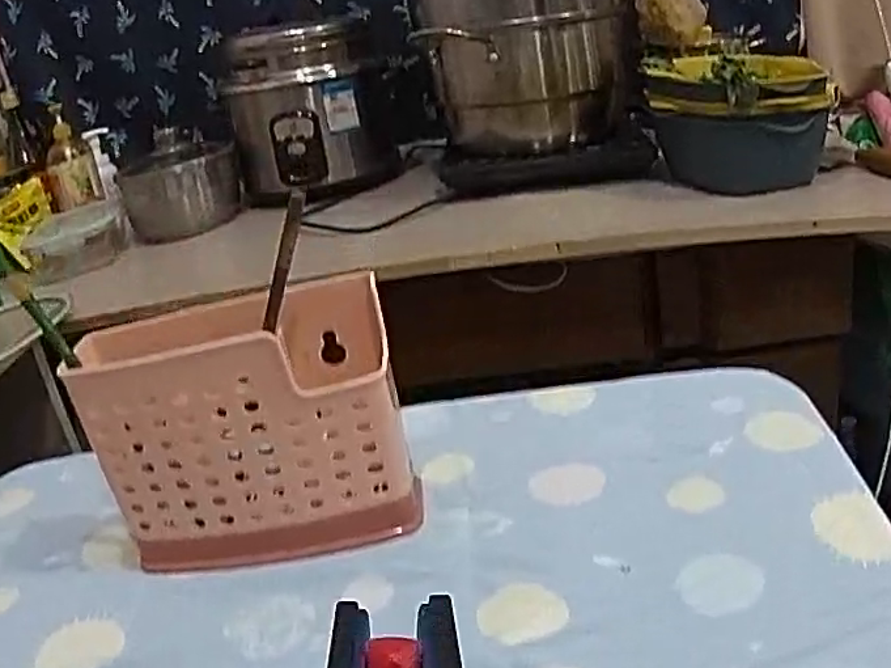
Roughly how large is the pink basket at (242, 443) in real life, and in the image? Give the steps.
Actual span ≈ 15.9 cm
Opposite edges: (213, 304), (271, 561)
Apparent span = √((271 - 213)² + (561 - 304)²) = 263 px
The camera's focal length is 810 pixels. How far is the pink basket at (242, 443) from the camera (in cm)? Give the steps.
Distance from the camera = focal length × actual span / apparent span = 810 × 15.9 / 263 = 49.0 cm
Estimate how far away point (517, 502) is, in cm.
48.6
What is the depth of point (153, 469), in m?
0.465
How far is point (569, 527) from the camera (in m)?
0.456
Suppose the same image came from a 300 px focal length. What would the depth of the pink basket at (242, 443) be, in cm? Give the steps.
Distance from the camera = focal length × actual span / apparent span = 300 × 15.9 / 263 = 18.1 cm
